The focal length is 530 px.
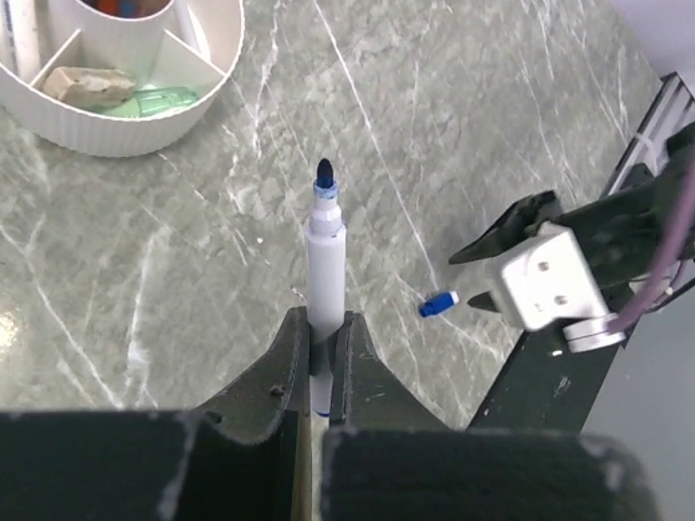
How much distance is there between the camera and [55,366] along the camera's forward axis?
33.4 centimetres

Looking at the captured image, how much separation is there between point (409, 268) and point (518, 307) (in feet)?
0.66

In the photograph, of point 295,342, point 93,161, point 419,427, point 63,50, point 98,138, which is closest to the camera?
point 419,427

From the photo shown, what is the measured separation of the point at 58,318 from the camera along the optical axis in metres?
0.34

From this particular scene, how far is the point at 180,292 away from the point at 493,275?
220 millimetres

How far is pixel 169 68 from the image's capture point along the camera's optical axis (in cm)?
32.3

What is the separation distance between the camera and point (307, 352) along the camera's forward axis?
0.357 feet

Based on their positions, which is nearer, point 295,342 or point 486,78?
point 295,342

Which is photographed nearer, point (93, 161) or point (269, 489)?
point (269, 489)

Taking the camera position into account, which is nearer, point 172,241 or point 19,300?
point 19,300

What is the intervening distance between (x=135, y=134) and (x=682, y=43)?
0.74 m

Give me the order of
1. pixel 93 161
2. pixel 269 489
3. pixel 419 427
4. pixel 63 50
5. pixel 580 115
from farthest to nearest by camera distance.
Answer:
pixel 580 115
pixel 93 161
pixel 63 50
pixel 419 427
pixel 269 489

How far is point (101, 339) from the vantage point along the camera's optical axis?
34.8 centimetres

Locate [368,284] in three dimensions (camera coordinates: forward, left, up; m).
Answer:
(0.451, -0.018, -0.021)

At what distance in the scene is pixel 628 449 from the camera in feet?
1.91

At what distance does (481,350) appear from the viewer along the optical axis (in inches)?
19.67

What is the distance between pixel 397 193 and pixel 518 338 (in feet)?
0.64

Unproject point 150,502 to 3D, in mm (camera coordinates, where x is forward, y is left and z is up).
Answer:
(32, 12, -15)

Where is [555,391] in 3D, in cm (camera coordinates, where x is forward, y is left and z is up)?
(53.4, -21.3, -13.5)

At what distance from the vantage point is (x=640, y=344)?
0.62 m

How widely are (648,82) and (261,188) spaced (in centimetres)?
59.1

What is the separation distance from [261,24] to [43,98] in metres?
0.22

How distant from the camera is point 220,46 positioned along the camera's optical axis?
340 millimetres
